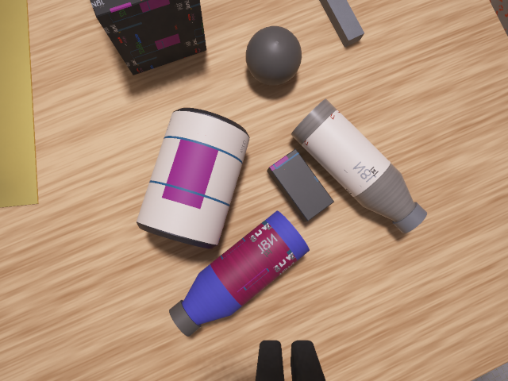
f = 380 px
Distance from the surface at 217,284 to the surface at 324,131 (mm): 166
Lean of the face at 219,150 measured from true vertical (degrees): 63
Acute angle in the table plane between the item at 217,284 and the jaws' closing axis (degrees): 39
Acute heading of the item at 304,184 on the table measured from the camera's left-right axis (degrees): 54
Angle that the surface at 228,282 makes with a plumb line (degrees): 84
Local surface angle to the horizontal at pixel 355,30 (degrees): 0
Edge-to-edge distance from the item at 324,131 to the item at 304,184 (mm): 7
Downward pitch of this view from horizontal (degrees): 83
